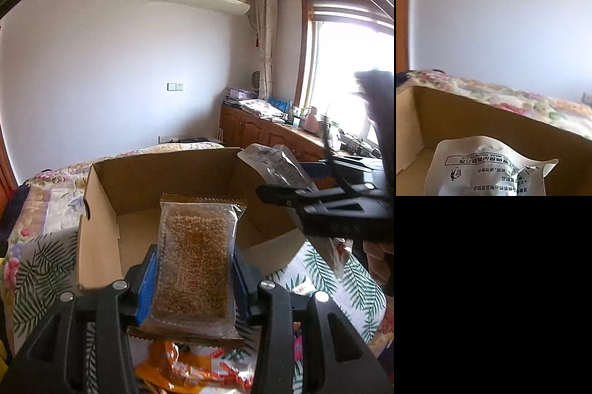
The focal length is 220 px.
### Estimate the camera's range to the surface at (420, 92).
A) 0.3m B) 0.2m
A)

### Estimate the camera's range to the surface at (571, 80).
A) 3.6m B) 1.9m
B)

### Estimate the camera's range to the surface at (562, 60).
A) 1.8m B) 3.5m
A)

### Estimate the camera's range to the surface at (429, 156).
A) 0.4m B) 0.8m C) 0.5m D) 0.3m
A)

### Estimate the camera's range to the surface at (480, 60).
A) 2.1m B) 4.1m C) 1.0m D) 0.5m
A)

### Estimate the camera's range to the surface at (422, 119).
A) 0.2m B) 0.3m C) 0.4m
C)

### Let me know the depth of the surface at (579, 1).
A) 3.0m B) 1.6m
B)

